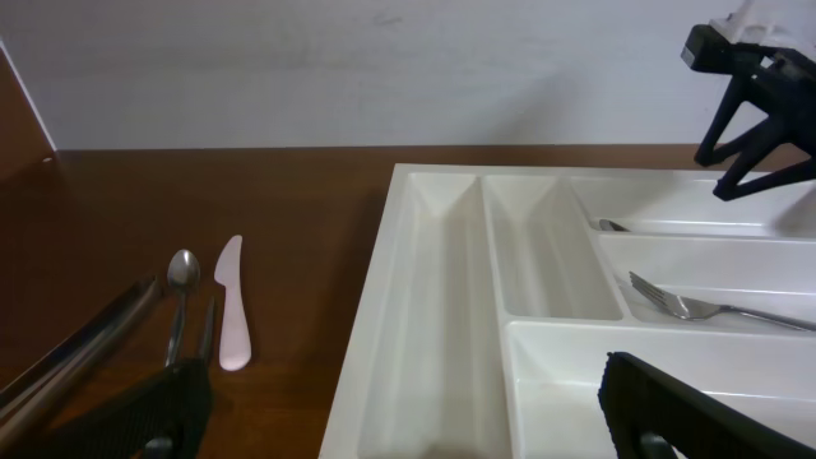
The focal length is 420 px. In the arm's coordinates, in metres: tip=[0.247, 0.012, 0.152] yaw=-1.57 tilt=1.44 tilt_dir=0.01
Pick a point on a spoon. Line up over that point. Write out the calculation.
Spoon: pixel (182, 272)
Where the gripper would land: below the picture
Offset right in the picture ≈ -0.207 m
Offset up in the picture ≈ 0.225 m
Picture right, in the arm's axes = (cos(yaw), sin(yaw)) = (cos(-1.57), sin(-1.57)) = (0.001, -1.000)
Picture up, in the arm's axes = (-sin(yaw), cos(yaw)) = (1.000, 0.001)
Move = offset right × picture right + offset up × picture up = -0.207 × (0.001, -1.000) + 0.225 × (1.000, 0.001) = (0.225, 0.207) m
New position = tip + move = (0.247, 0.012) + (0.225, 0.207) = (0.472, 0.219) m
Distance to move = √(0.225² + 0.207²) = 0.306 m
Already lined up (within 0.02 m)? 0.306 ≥ 0.02, so no
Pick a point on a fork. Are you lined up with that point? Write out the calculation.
Fork: pixel (686, 307)
Where the gripper would land: below the picture
Offset right in the picture ≈ 0.223 m
Offset up in the picture ≈ 0.185 m
Picture right, in the arm's axes = (cos(yaw), sin(yaw)) = (cos(-1.57), sin(-1.57)) = (0.001, -1.000)
Picture up, in the arm's axes = (-sin(yaw), cos(yaw)) = (1.000, 0.001)
Move = offset right × picture right + offset up × picture up = 0.223 × (0.001, -1.000) + 0.185 × (1.000, 0.001) = (0.185, -0.223) m
New position = tip + move = (0.247, 0.012) + (0.185, -0.223) = (0.432, -0.211) m
Distance to move = √(0.185² + (-0.223)²) = 0.290 m
Lined up (within 0.02 m)? 0.290 ≥ 0.02, so no
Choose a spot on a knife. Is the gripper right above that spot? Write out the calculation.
Knife: pixel (236, 349)
Where the gripper would land: below the picture
Offset right in the picture ≈ -0.129 m
Offset up in the picture ≈ 0.141 m
Picture right, in the arm's axes = (cos(yaw), sin(yaw)) = (cos(-1.57), sin(-1.57)) = (0.001, -1.000)
Picture up, in the arm's axes = (-sin(yaw), cos(yaw)) = (1.000, 0.001)
Move = offset right × picture right + offset up × picture up = -0.129 × (0.001, -1.000) + 0.141 × (1.000, 0.001) = (0.141, 0.129) m
New position = tip + move = (0.247, 0.012) + (0.141, 0.129) = (0.388, 0.141) m
Distance to move = √(0.141² + 0.129²) = 0.191 m
Lined up (within 0.02 m)? 0.191 ≥ 0.02, so no
